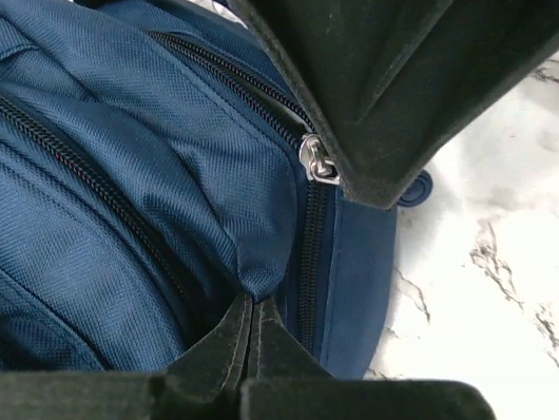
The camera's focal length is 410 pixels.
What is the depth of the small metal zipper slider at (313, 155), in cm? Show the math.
Physical span ≈ 1.7 cm
Opposite edges: (304, 136), (328, 184)
Span in the image = √((328 − 304)² + (184 − 136)²) = 54 px
Depth = focal length × physical span / span in the image = 410 × 1.7 / 54 = 12.9 cm
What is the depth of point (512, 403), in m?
0.191
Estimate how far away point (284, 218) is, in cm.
13.8
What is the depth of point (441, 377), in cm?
20.7
